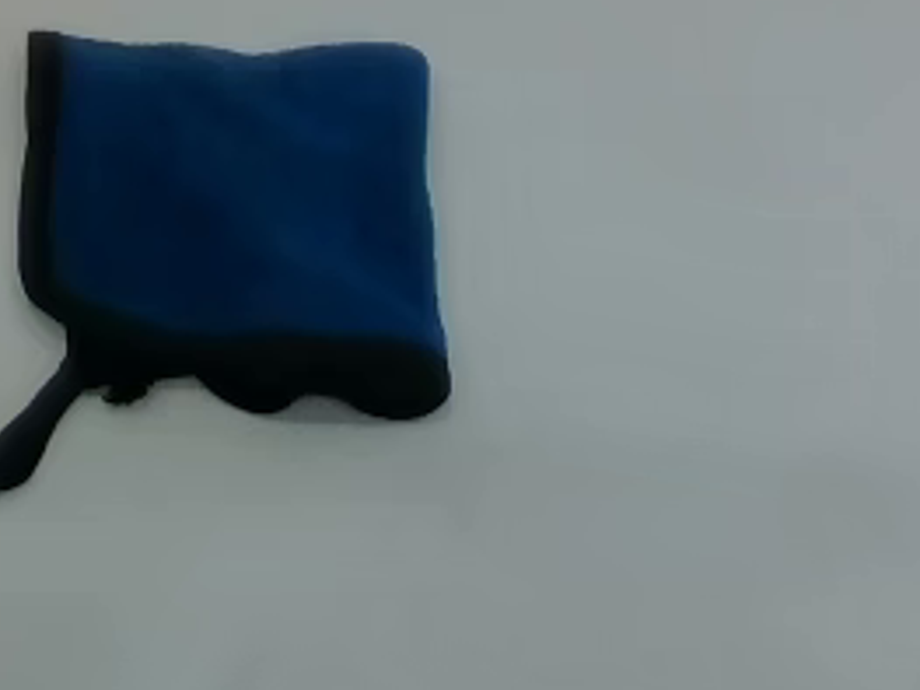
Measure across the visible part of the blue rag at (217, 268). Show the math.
True size ~ 11.2 cm
Opposite edges: (18, 262), (434, 275)
Size in the image = sqrt((434 - 18)**2 + (275 - 262)**2) = 416 px
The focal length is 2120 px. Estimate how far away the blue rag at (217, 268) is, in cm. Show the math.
Distance = focal length * true size / size in the image = 2120 * 11.2 / 416 = 57.1 cm
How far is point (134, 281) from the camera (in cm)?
56.6
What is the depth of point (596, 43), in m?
0.617
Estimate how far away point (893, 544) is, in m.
0.547
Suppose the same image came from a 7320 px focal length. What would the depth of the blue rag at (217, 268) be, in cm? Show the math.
Distance = focal length * true size / size in the image = 7320 * 11.2 / 416 = 197.1 cm
